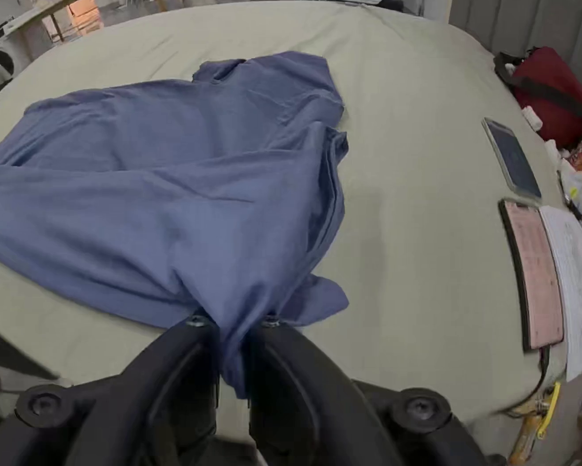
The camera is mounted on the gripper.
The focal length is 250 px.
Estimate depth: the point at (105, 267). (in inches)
5.8
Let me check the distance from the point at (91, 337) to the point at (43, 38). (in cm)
323.6
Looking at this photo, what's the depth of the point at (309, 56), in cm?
31.9
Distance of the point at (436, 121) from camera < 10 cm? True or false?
False.
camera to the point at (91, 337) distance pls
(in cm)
14.3
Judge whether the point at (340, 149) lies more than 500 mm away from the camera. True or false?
False.
